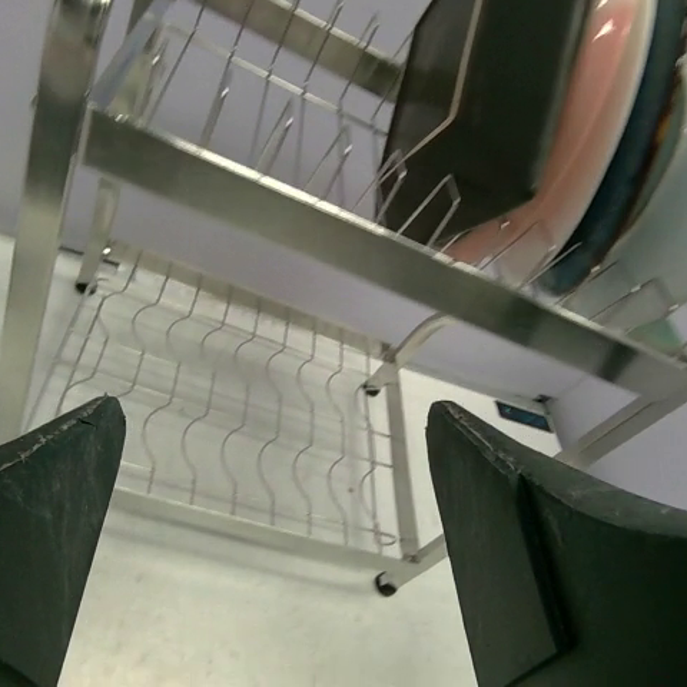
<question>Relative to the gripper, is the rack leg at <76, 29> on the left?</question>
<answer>yes</answer>
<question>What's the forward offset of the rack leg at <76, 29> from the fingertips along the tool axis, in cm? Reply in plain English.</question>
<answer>The rack leg at <76, 29>: 14.4 centimeters.</answer>
